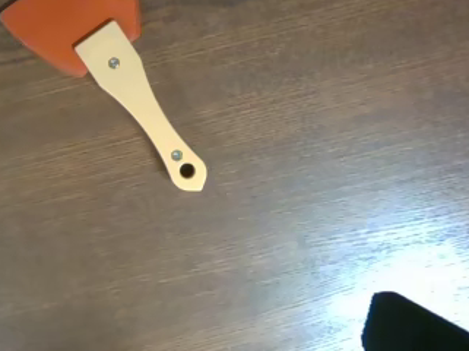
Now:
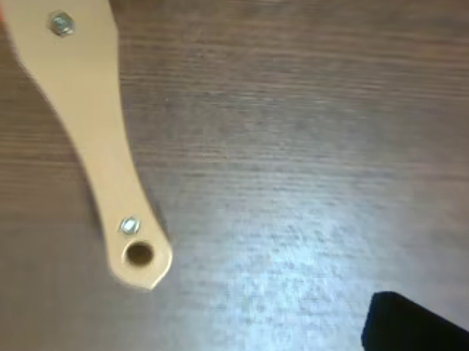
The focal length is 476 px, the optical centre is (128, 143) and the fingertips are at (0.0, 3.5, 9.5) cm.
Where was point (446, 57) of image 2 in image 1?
[312, 21]
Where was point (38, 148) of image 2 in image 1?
[119, 134]
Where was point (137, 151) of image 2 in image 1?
[172, 120]
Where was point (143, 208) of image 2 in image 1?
[183, 145]
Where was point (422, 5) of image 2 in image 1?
[287, 1]
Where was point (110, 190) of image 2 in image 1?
[161, 139]
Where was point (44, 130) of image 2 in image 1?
[120, 124]
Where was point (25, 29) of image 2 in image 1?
[98, 70]
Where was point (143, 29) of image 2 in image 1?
[154, 57]
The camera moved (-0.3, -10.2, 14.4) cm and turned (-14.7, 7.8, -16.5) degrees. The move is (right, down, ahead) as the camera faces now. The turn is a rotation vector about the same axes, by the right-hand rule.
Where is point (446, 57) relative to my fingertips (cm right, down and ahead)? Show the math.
Same point in image 1: (312, 21)
Lens distortion: small
Without the rotation = (312, 21) rotated by (14.7, -7.8, 16.5) degrees = (299, -57)
Disparity in x = 299 - 446 = -147 px
Pixels from centre = 299 - 128 = 171 px
Depth = (focal length * move right - pixels from centre * move ahead) / disparity = (476 * (-0.3) - 171 * 14.4) / (-147) = (-142.8 - 2462.4) / (-147) = -2605.2 / (-147) = 17.7 cm
Right of the camera ~ 12.0 cm
Down from the camera ~ -3.2 cm
From the fingertips = (right, down, depth) - fingertips = (12.0, -3.2, 17.7) - (0.0, 3.5, 9.5) = (12.0, -6.7, 8.2) cm
Is that point where the fingertips would close? no
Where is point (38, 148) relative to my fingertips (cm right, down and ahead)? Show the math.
Same point in image 1: (119, 134)
Lens distortion: small
Without the rotation = (119, 134) rotated by (14.7, -7.8, 16.5) degrees = (74, -3)
Disparity in y = -3 - 148 = -151 px
Pixels from centre = -3 - 143 = -146 px
Depth = (focal length * move down - pixels from centre * move ahead) / disparity = (476 * (-10.2) - (-146) * 14.4) / (-151) = (-4855.2 - (-2102.4)) / (-151) = -2752.8 / (-151) = 18.2 cm
Right of the camera = (x - centre x) * depth / focal length = (38 - 128) * 18.2 / 476 = -3.4 cm
Down from the camera = (y - centre y) * depth / focal length = (148 - 143) * 18.2 / 476 = 0.2 cm
From the fingertips = (right, down, depth) - fingertips = (-3.4, 0.2, 18.2) - (0.0, 3.5, 9.5) = (-3.4, -3.3, 8.7) cm
Is that point where the fingertips would close? no
